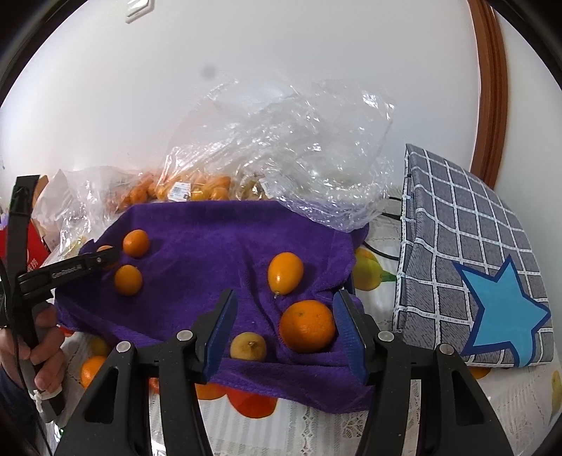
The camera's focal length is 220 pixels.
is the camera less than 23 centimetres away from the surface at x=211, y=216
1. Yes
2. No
2
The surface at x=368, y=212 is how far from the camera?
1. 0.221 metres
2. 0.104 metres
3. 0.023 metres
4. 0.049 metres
1
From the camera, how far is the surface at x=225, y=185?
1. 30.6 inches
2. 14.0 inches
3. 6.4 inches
2
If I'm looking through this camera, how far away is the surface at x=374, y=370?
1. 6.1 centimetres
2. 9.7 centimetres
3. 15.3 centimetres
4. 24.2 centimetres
1
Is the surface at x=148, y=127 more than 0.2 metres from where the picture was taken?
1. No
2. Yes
2
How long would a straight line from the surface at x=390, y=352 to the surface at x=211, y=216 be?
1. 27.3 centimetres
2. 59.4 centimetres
1
